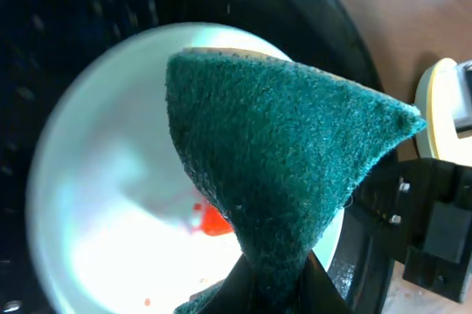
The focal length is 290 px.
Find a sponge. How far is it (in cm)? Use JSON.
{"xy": [284, 149], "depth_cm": 6.8}
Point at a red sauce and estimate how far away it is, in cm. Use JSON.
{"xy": [212, 221], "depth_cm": 17.2}
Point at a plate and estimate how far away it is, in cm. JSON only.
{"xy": [101, 174], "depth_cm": 13.5}
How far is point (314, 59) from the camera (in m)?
0.239
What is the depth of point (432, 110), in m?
0.339
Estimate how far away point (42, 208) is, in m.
0.120
